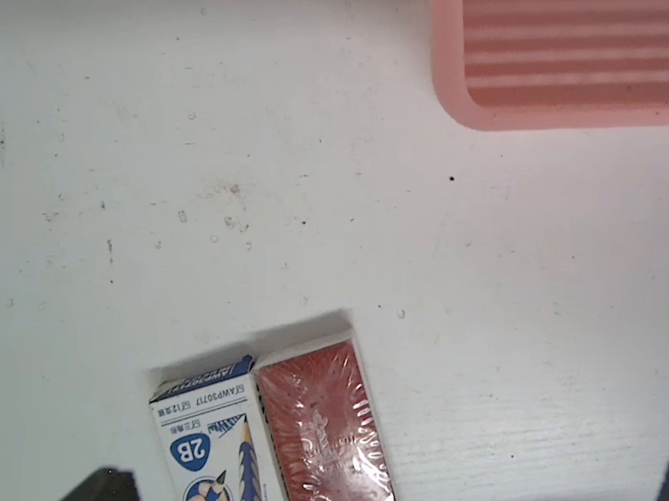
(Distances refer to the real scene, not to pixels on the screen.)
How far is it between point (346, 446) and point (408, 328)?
0.057 m

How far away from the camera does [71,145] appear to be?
10.76 inches

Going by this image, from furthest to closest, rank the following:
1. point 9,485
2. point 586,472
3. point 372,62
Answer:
point 9,485 → point 586,472 → point 372,62

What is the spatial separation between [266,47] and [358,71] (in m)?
0.044

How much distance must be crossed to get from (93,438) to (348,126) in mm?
185

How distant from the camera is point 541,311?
0.881 ft

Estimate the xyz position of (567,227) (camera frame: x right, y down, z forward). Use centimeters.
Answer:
(11.5, -1.1, 26.1)

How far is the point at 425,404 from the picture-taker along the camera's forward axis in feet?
0.920

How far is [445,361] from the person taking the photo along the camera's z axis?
0.906ft

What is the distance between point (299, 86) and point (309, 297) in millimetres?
94

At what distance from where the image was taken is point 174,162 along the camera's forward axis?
27.1 cm

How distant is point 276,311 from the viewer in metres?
0.278

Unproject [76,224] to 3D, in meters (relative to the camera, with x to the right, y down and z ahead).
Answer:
(-0.119, -0.013, 0.279)

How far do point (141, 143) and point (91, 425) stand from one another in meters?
0.129

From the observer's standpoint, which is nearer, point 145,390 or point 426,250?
point 426,250

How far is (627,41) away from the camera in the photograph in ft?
0.797

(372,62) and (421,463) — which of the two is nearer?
(372,62)

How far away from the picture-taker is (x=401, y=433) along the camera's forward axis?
28.3 cm

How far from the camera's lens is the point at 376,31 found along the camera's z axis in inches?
9.99

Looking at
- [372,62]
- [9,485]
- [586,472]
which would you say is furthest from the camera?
[9,485]

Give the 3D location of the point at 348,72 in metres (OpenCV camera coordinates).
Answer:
(0.007, -0.080, 0.258)

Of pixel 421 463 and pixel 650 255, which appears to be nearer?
pixel 650 255

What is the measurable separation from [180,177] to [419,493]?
0.185m
